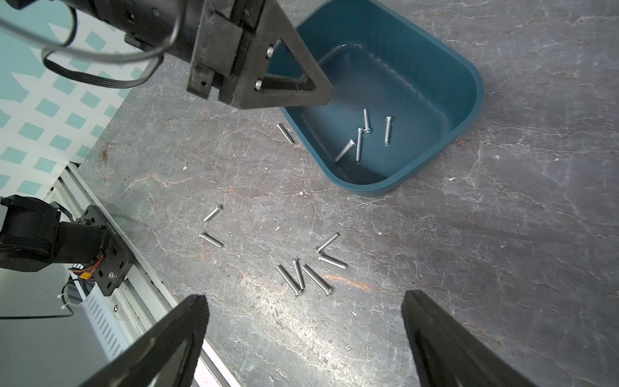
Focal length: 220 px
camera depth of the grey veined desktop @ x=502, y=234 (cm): 21
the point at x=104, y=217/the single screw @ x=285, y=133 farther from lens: point at x=104, y=217
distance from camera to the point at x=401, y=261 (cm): 23
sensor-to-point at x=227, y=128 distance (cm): 39
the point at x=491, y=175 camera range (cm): 23
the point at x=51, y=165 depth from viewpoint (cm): 54
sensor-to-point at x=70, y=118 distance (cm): 53
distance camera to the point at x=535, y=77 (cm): 24
